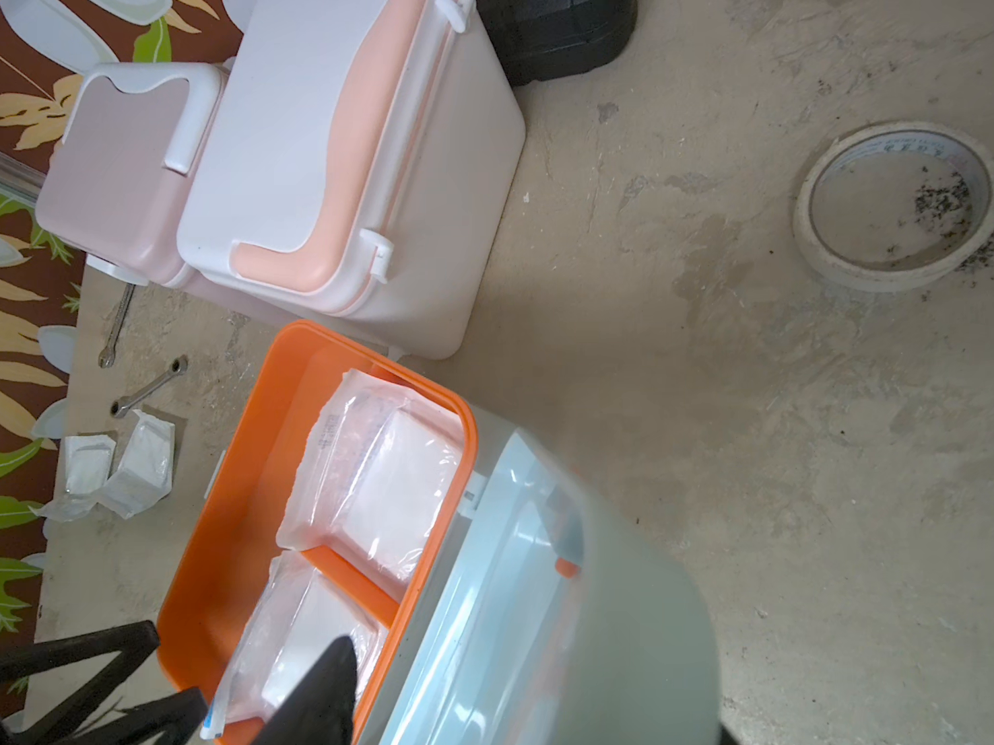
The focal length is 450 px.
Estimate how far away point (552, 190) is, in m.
0.368
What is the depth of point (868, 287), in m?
0.263
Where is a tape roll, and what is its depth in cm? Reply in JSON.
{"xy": [909, 136], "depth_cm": 26.3}
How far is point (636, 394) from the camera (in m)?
0.313
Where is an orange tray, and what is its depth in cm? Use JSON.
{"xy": [217, 584], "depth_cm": 29.8}
